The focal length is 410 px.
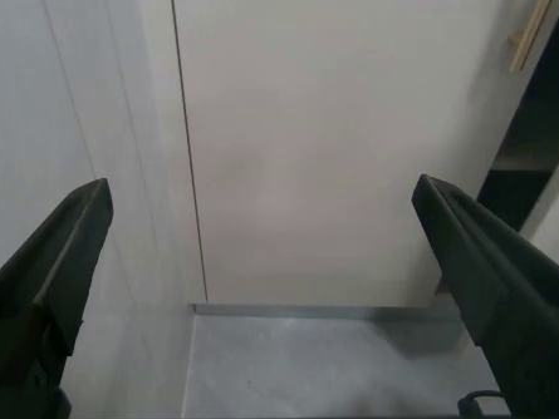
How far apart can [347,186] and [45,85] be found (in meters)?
0.425

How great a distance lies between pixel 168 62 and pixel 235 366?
53.3 cm

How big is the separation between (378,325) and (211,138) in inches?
20.97

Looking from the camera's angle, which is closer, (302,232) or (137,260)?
(137,260)

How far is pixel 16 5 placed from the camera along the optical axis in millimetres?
195

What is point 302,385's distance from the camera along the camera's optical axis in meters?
0.722

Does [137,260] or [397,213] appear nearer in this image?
[137,260]

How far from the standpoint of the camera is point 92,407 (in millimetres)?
292

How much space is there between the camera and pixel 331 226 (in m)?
0.627

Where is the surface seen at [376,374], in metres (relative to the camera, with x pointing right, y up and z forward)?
(0.172, -0.298, 0.757)

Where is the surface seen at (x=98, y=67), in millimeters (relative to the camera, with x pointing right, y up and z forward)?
(-141, 111, 303)

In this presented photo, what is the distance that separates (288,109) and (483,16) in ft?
0.750

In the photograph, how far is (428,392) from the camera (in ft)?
2.443

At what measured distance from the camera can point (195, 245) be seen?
0.635m

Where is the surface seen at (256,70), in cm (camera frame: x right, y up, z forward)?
(-2.8, 16.2, 47.4)

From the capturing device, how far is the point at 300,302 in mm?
761

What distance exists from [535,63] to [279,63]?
29.3cm

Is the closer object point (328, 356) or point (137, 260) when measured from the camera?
point (137, 260)

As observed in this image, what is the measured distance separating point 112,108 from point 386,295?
23.28 inches

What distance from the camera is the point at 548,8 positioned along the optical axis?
451 millimetres

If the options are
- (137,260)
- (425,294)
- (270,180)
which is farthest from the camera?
(425,294)

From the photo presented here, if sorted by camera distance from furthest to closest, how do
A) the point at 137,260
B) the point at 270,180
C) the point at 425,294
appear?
the point at 425,294 > the point at 270,180 > the point at 137,260

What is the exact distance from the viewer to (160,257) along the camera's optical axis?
513 millimetres
